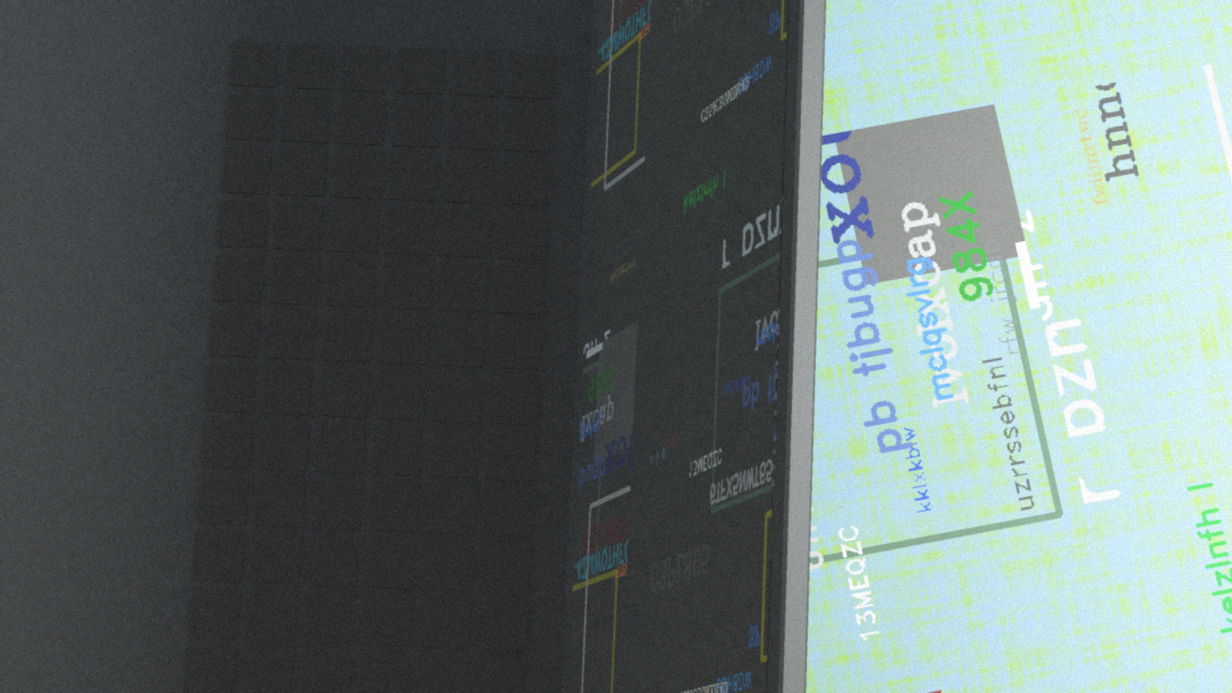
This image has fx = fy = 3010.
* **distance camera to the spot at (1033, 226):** 1.037 metres
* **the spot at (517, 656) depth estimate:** 0.992 metres
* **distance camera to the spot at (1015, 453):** 1.019 metres
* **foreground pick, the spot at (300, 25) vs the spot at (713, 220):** the spot at (713, 220)
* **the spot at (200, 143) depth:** 1.030 metres
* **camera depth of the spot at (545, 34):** 1.039 metres
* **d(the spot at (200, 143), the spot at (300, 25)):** 0.054 metres
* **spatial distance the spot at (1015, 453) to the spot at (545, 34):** 0.215 metres
